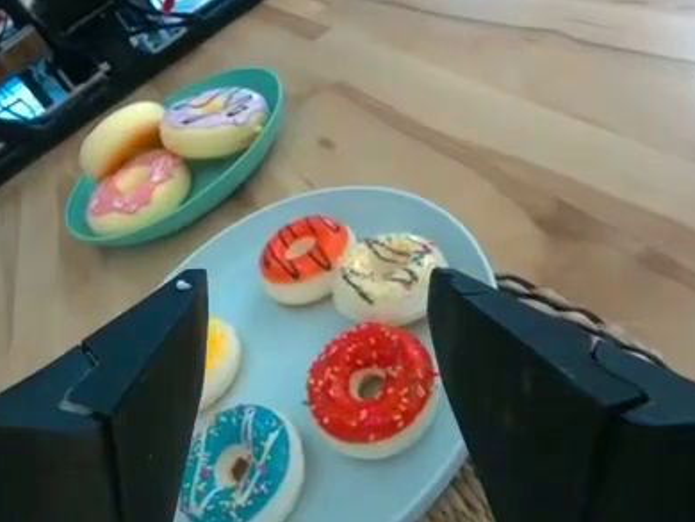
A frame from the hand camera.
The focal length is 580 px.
The estimated width of the lilac donut is 76 mm.
From the green plate at column 220, row 184 to the lilac donut at column 212, row 123 it is 54 mm.
